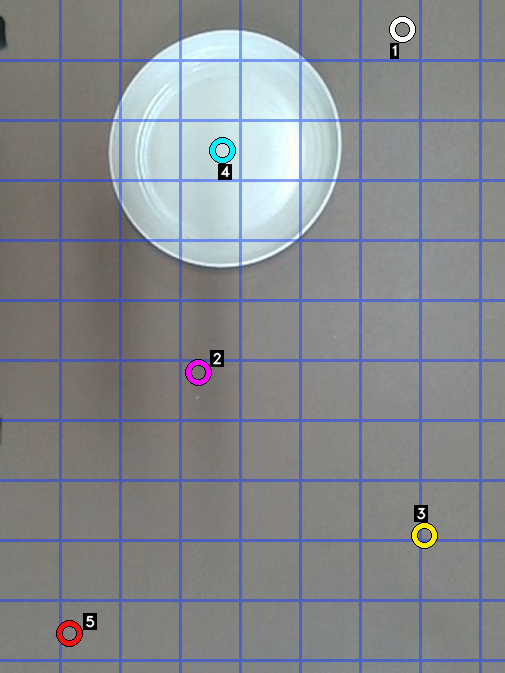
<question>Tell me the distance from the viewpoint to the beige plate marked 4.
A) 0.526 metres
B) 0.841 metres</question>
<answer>A</answer>
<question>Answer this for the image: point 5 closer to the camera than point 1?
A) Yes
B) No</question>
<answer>B</answer>
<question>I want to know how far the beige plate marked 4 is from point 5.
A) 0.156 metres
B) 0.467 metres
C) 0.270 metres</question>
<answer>B</answer>
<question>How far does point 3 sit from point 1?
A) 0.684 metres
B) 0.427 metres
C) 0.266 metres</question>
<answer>B</answer>
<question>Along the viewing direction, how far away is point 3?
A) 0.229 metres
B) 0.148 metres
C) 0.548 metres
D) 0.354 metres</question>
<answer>C</answer>
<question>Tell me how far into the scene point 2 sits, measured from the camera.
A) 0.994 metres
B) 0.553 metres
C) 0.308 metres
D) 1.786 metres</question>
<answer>B</answer>
